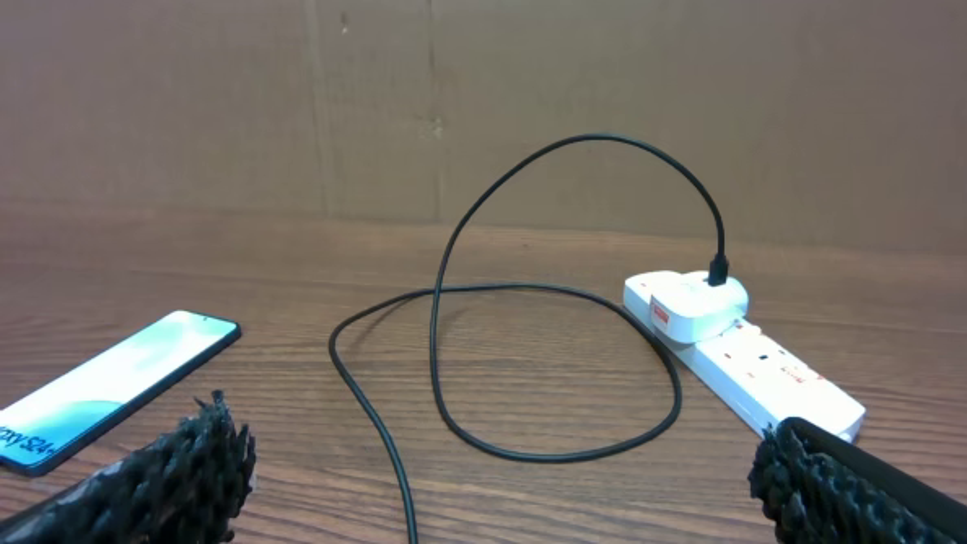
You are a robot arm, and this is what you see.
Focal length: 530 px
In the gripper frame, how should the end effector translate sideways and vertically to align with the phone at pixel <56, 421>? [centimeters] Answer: 29.7 centimeters to the left and 16.9 centimeters down
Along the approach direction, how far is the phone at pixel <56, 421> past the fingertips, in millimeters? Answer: around 186 millimeters
